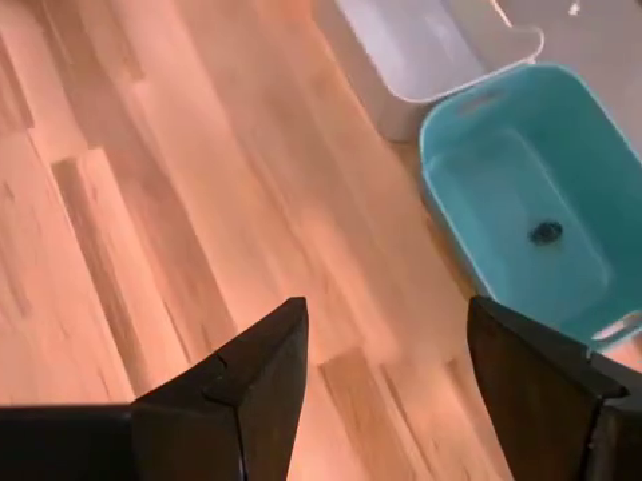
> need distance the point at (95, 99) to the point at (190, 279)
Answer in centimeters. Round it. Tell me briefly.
19 centimeters or so.
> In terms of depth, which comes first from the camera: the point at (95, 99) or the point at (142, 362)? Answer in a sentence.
The closer one is the point at (142, 362).
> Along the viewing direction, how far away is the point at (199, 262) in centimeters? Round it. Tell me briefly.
Approximately 36 centimeters.
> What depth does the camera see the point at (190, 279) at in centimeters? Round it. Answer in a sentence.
The camera is 36 centimeters from the point at (190, 279).
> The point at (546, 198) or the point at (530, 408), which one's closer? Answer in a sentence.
Pretty sure it's the point at (530, 408).
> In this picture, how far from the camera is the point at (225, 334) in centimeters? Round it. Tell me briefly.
Somewhere near 35 centimeters.
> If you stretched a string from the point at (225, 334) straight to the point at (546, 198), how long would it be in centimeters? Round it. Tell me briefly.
approx 30 centimeters
